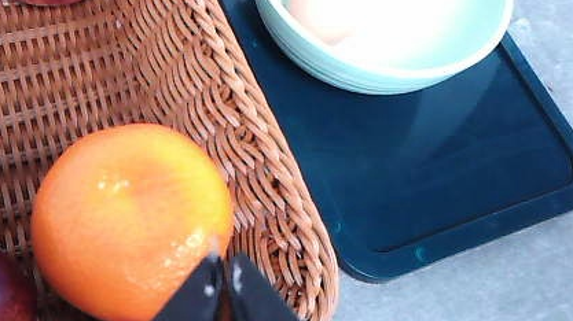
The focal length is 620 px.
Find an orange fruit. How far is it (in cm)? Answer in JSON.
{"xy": [132, 206], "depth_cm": 22.2}
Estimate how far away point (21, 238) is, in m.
0.27
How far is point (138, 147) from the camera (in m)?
0.23
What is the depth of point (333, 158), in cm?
32.6
